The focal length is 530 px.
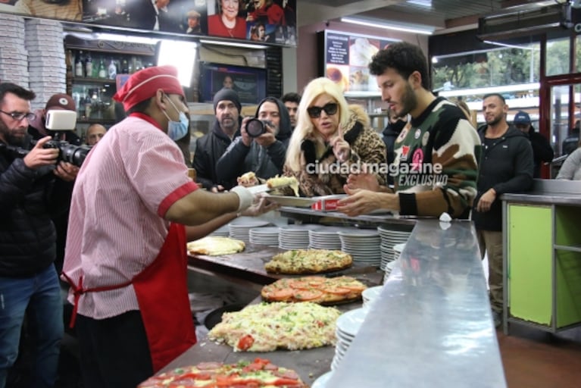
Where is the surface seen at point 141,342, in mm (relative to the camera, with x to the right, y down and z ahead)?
(-581, 577, 2059)

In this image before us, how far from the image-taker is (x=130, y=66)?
6.45m

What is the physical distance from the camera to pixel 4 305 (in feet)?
9.99

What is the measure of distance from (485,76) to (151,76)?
10292mm

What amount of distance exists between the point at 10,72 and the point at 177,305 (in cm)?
404

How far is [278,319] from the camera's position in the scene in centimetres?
194

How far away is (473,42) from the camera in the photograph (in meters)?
11.0

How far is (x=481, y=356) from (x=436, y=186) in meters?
1.63

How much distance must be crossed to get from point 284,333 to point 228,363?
0.22m

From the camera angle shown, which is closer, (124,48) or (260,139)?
(260,139)

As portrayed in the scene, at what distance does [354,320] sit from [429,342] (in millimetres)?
460

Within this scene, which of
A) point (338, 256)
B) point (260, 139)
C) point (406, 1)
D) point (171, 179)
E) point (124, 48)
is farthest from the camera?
point (406, 1)

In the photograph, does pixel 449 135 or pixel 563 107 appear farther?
pixel 563 107

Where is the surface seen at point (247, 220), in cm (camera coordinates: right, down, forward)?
(-33, 20, 403)

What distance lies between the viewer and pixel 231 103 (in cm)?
475

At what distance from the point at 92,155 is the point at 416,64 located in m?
1.53

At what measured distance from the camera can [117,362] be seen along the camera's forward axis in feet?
6.78

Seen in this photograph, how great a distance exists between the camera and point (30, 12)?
17.3 ft

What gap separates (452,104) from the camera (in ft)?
8.16

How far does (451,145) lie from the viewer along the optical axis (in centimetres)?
235

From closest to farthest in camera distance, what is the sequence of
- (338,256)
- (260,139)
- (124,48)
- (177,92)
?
(177,92) < (338,256) < (260,139) < (124,48)

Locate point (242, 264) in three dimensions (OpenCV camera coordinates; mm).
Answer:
(-284, 410, 3092)

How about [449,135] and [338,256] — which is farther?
[338,256]
